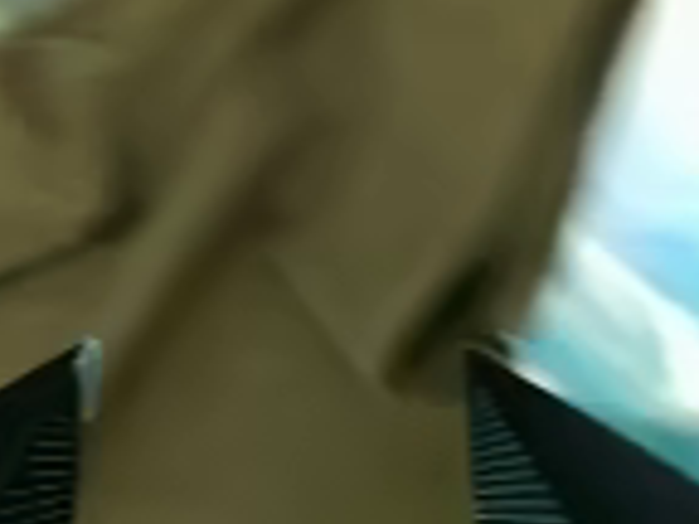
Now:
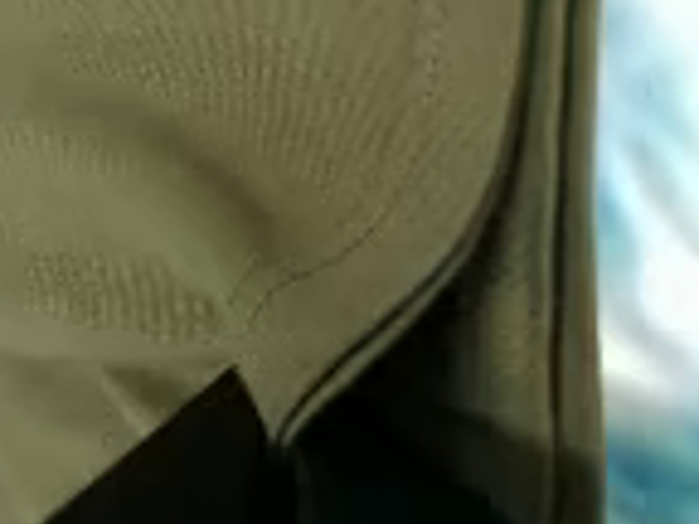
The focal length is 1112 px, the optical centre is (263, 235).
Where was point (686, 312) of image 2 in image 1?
out of view
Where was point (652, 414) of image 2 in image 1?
out of view
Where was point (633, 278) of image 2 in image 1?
out of view
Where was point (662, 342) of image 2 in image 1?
out of view
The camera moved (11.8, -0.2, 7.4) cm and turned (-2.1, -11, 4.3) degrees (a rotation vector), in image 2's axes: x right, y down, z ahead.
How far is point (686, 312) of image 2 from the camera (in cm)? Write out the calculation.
In image 1: out of view, so can't triangulate
Depth ≈ 17.6 cm
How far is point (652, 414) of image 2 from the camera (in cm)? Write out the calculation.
In image 1: out of view, so can't triangulate
Depth ≈ 18.1 cm
